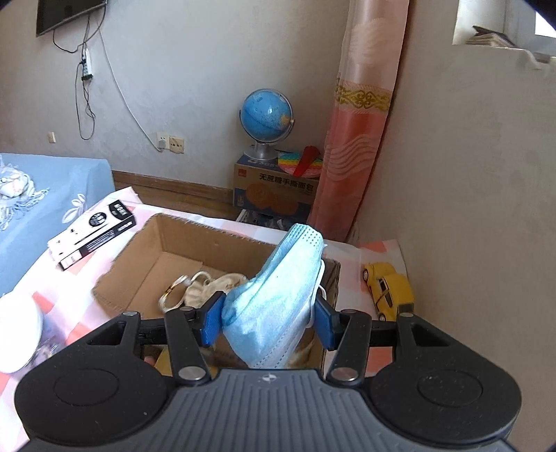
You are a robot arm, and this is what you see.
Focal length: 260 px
The distance from the surface at (420,128) to the surface at (454,222) is 233 mm.
Looking through the camera, the light blue face mask near (278,299) is about 123 mm away.
In this image, the depth of the surface at (420,128) is roughly 393 mm.
Measured from the camera, the yellow toy car near (389,288) is 295 mm away.
Ranking the open cardboard box near (195,236) and the surface at (181,354) by depth, the farther comes out as the open cardboard box near (195,236).
